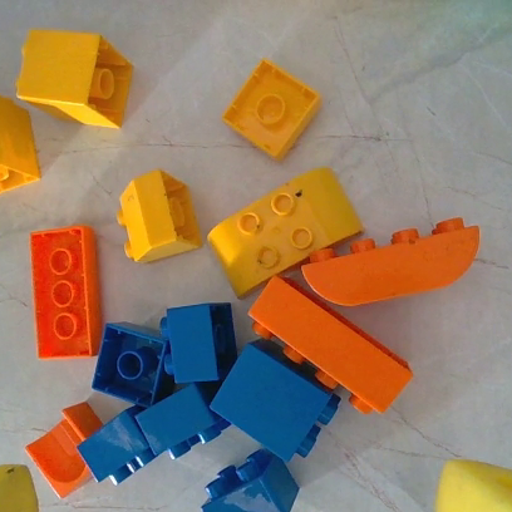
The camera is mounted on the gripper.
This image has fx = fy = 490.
Camera's view: is leftward or rightward the way to push the long blue lego @ x=270, y=395 so it ends up touching the orange brick @ x=63, y=254? Answer in JSON.
=> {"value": "leftward"}
Which is horizontally closer to the left edge of the image, the orange brick @ x=63, y=254 or the small blue lego @ x=252, y=496? Answer in JSON.
=> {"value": "the orange brick"}
If the robot collected items in top-down order as shown in the photo, which of the long blue lego @ x=270, y=395 or the small blue lego @ x=252, y=496 would be collected later? Answer in JSON.
=> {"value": "the small blue lego"}
If your eyes travel down the frame, which of the orange brick @ x=63, y=254 or the long blue lego @ x=270, y=395 is the final one they meet? Answer in JSON.
=> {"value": "the long blue lego"}
